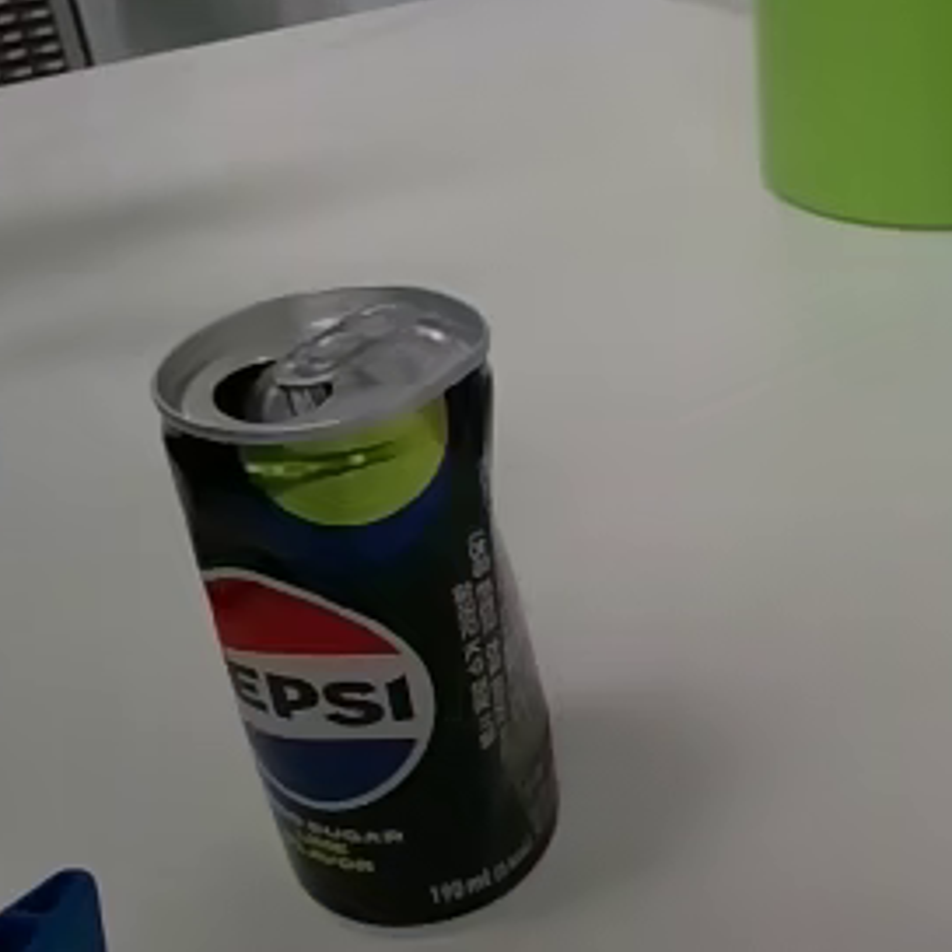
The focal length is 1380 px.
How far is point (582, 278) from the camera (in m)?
0.501
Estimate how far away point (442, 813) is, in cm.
23.0
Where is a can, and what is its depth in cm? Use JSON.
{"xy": [365, 610], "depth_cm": 20.7}
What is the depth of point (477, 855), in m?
0.239
